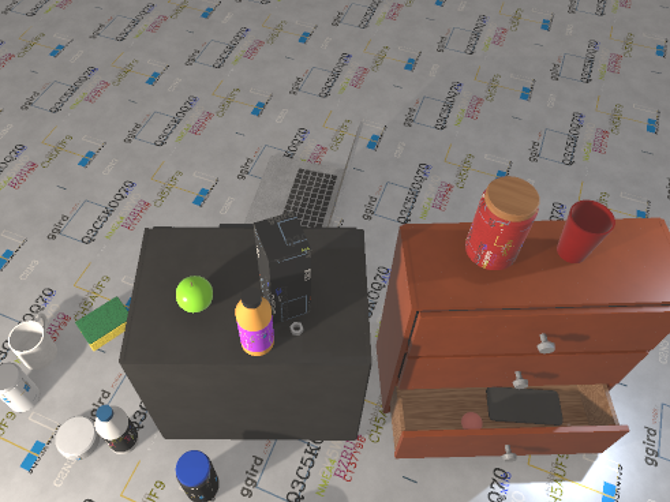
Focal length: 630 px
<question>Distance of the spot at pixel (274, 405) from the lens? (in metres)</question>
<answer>1.19 m</answer>
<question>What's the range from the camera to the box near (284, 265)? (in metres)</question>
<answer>0.93 m</answer>
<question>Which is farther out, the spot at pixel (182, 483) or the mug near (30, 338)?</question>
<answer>The mug near (30, 338)</answer>
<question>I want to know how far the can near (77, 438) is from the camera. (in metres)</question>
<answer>1.30 m</answer>
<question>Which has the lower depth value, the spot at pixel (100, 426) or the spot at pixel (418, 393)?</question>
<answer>The spot at pixel (100, 426)</answer>
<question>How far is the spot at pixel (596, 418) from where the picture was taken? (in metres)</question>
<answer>1.35 m</answer>
